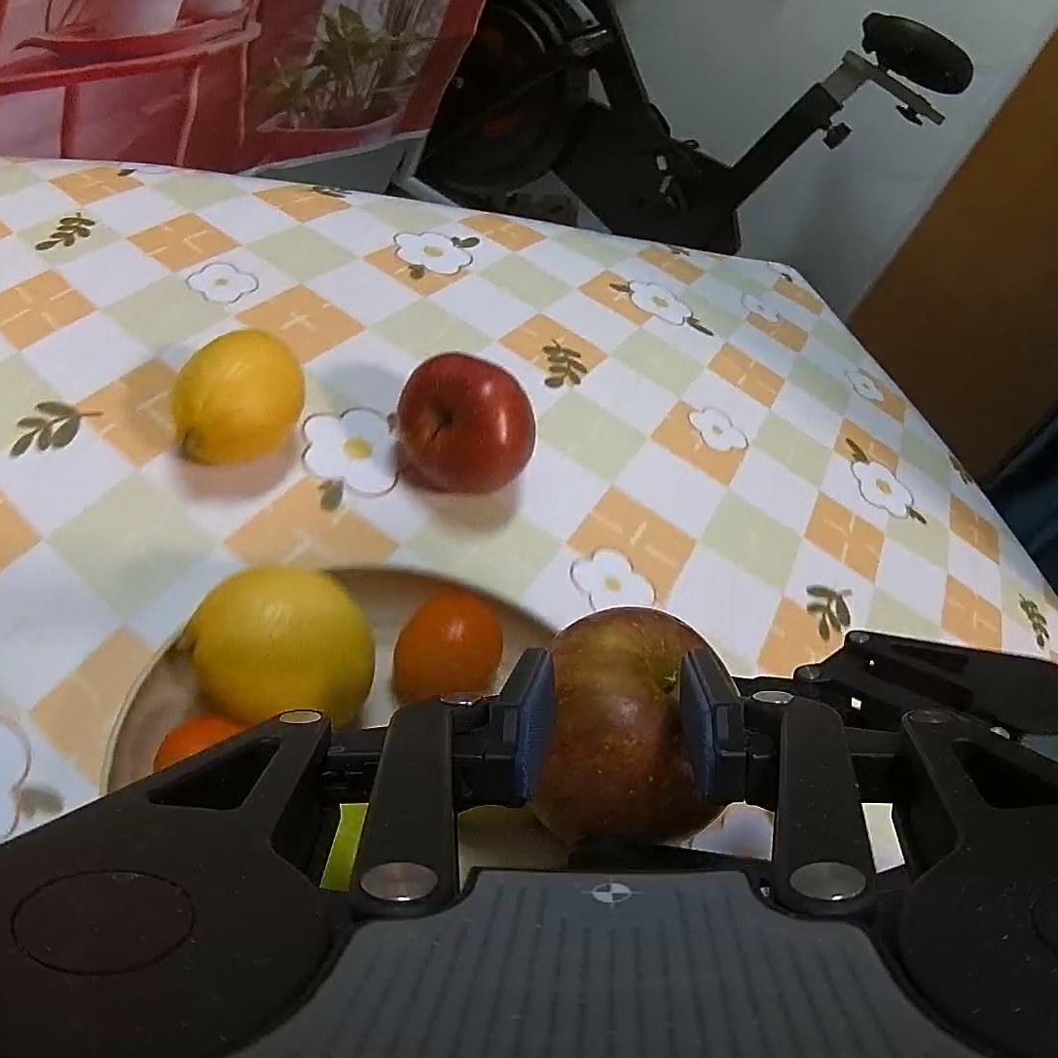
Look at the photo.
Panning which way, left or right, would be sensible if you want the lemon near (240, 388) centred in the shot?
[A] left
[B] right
[A] left
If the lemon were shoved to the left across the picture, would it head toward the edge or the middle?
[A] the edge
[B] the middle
[A] the edge
